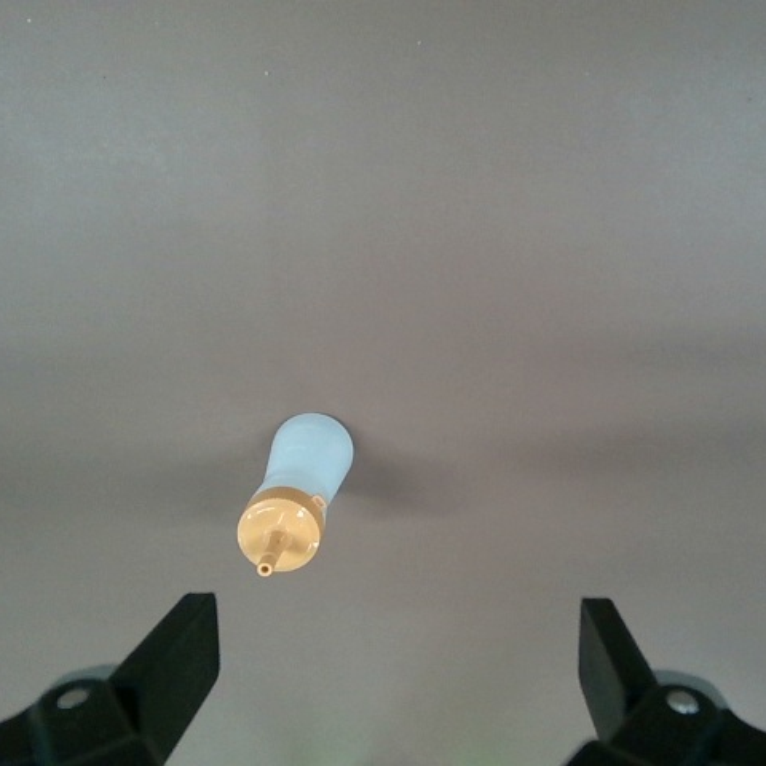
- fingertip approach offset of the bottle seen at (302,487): 248 mm
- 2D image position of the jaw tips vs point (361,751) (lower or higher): Higher
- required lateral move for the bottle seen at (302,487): Left
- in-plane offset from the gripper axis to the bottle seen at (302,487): Left 82 mm, down 37 mm
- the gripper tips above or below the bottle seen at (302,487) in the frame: Below
